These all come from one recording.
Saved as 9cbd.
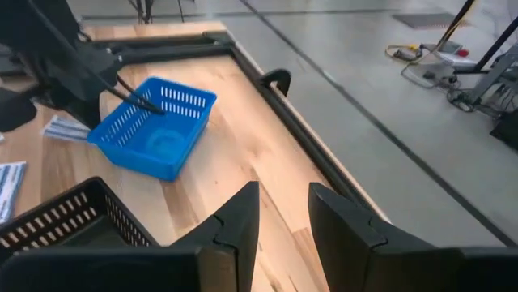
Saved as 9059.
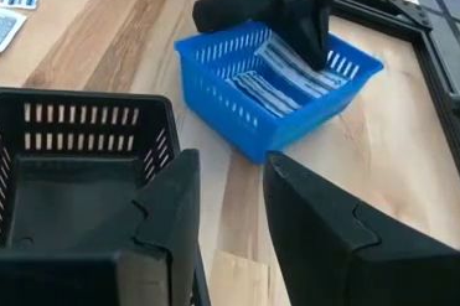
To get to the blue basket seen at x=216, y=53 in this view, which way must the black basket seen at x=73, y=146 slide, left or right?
Right

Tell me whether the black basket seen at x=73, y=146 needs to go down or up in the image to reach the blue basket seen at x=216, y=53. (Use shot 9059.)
Up

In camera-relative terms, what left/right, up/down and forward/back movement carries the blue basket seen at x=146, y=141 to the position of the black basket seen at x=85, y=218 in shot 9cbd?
2.4 centimetres to the left, then 8.8 centimetres down, then 10.3 centimetres back

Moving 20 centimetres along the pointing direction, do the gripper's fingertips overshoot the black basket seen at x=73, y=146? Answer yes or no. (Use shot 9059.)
Yes

